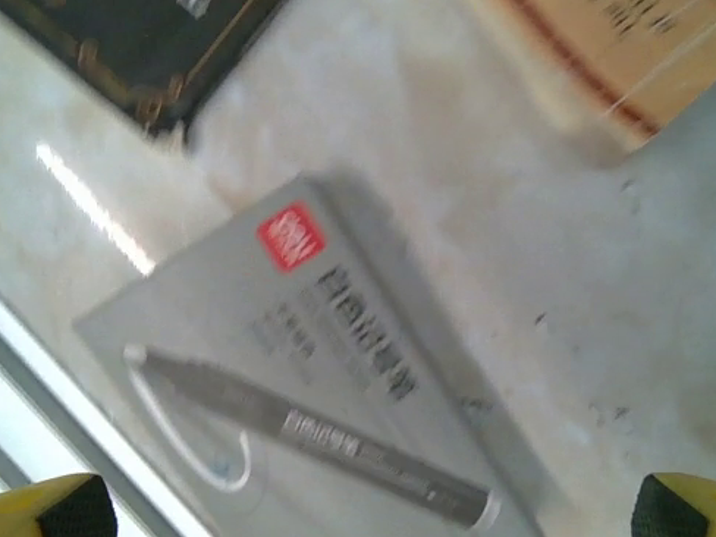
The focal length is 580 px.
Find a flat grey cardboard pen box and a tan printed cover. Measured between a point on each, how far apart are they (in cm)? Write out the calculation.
Flat grey cardboard pen box: pixel (327, 411), depth ≈ 17.4 cm
Tan printed cover: pixel (636, 0), depth ≈ 17.1 cm
Gap in the image plane ≈ 15.4 cm
Depth gap = 17.4 − 17.1 = 0.3 cm
Straight-line distance = √(gap in the image plane² + depth gap²) = √(15.4² + 0.3²) = 15.4 cm
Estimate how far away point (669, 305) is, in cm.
20.4
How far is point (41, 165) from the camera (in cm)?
20.0
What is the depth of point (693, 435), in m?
0.209
